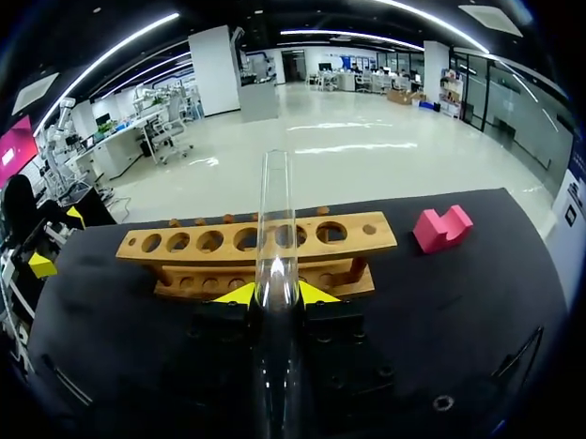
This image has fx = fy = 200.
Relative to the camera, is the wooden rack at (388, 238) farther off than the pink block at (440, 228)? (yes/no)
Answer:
no
